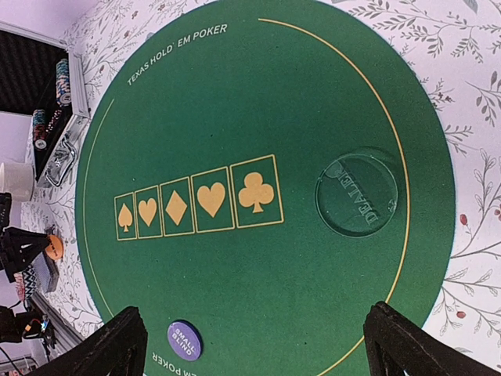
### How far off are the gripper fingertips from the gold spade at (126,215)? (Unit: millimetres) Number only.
259

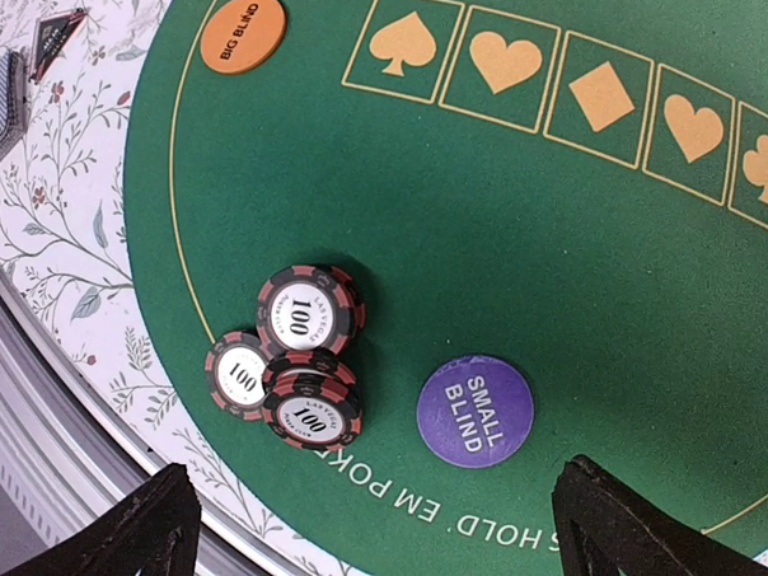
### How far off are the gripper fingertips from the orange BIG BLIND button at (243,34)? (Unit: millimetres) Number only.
207

